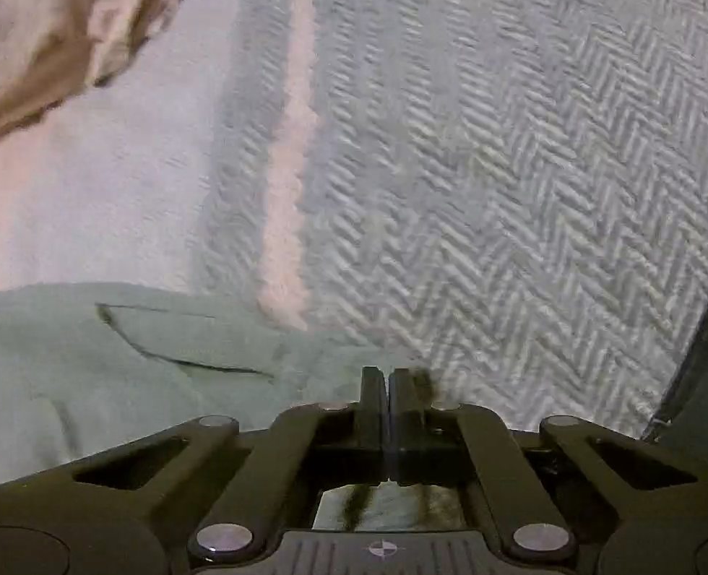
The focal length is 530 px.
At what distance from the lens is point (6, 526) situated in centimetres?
5.3

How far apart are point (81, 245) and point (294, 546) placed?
1.099 feet

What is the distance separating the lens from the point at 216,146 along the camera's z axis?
32.2cm

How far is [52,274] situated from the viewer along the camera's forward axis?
33.5 centimetres

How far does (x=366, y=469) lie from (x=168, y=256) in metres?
0.23

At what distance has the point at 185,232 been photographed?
0.974 ft

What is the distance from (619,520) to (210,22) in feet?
1.53

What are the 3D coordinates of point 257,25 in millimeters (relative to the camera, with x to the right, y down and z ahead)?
(-77, -203, 377)

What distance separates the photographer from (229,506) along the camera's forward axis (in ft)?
0.22

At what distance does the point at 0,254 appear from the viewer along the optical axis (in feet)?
1.26

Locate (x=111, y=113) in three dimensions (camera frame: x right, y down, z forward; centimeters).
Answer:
(-20.9, -14.5, 40.8)

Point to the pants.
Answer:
(22, 388)

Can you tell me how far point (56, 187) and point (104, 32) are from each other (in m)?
0.18

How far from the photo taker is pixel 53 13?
1.360 feet

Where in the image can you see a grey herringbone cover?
(528, 114)

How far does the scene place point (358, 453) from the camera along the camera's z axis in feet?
0.31
